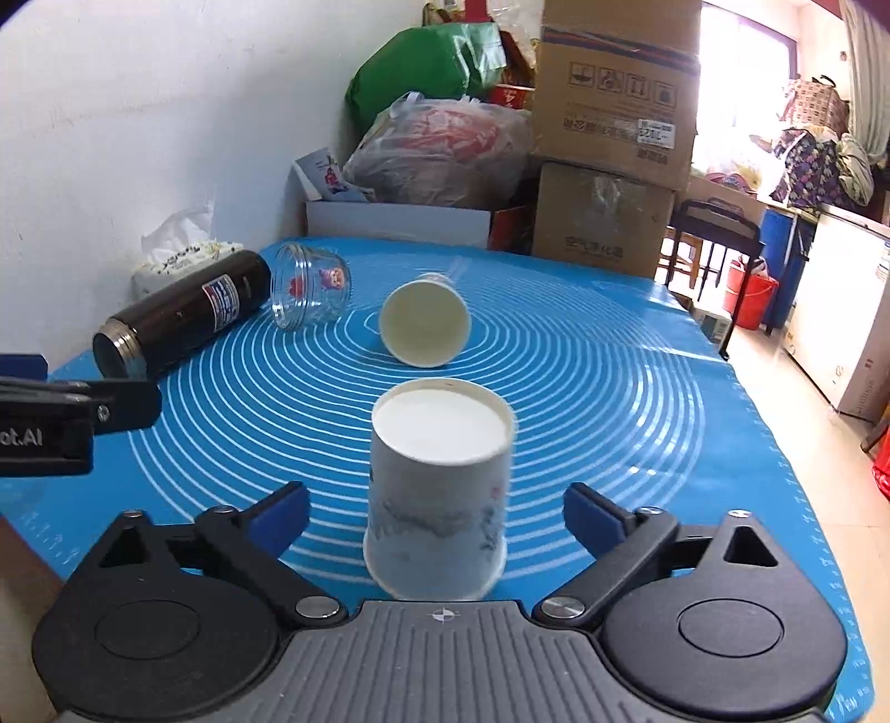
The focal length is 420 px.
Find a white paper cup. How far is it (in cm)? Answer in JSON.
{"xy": [443, 435], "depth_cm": 13.2}
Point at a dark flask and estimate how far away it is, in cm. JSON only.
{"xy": [156, 332], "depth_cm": 25.7}
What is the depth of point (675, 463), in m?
0.236
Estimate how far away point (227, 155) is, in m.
0.478
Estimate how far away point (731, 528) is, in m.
0.074
